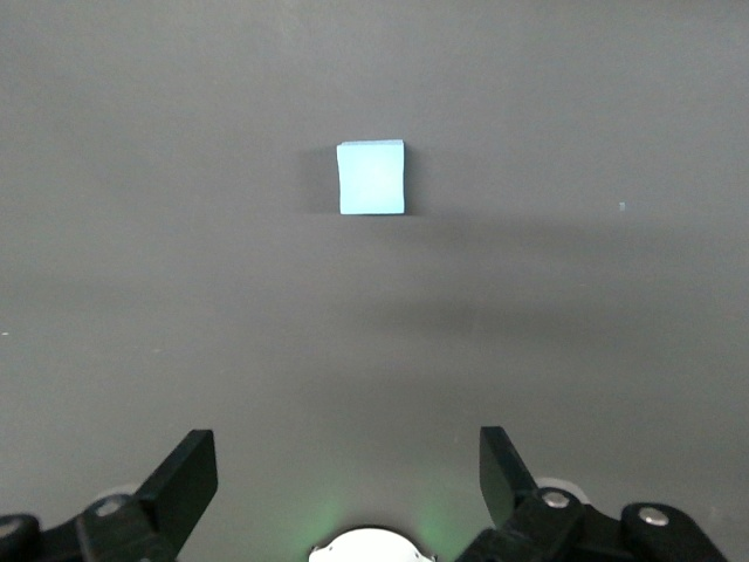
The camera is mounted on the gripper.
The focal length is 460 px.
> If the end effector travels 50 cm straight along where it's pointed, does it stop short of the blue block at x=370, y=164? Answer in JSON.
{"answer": false}
